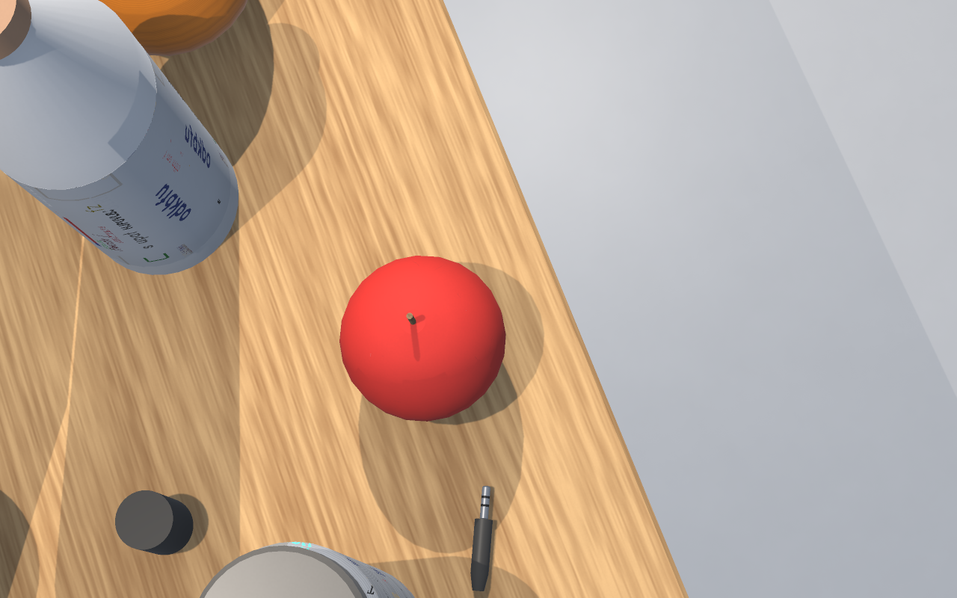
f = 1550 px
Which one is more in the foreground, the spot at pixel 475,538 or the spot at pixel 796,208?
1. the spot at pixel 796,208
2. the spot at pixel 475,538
2
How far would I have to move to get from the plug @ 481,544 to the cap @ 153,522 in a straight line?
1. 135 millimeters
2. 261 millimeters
1
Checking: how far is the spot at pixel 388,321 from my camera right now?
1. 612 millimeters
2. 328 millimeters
1
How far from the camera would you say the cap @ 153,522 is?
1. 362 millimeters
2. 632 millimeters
2
